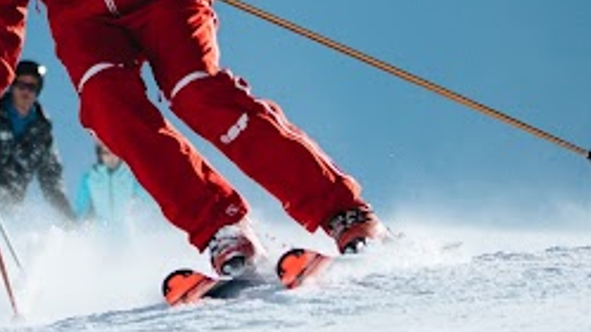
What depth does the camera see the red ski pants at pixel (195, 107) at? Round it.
The z-distance from the camera to the red ski pants at pixel (195, 107) is 426 cm.
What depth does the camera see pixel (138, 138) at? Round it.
The estimated depth of pixel (138, 138) from the camera is 425 cm.
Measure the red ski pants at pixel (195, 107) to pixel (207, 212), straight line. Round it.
Going straight from the red ski pants at pixel (195, 107) to pixel (207, 212) covers 27 cm.
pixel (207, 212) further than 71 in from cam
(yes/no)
Yes
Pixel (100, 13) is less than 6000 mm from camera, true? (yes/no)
Yes
